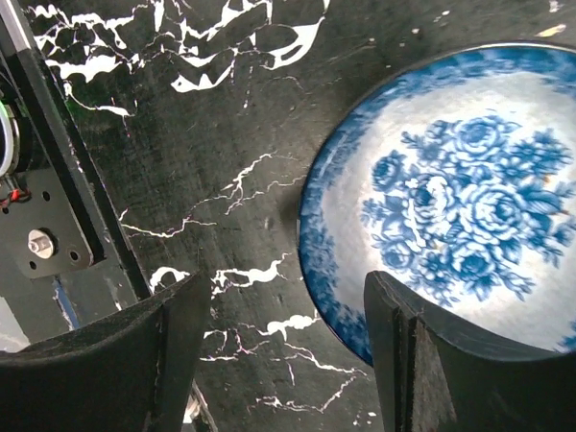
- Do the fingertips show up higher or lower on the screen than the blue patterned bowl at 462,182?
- Lower.
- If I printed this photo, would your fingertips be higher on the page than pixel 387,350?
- Yes.
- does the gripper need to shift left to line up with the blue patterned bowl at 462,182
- No.
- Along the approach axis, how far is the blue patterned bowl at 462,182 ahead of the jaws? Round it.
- 0.03 m.
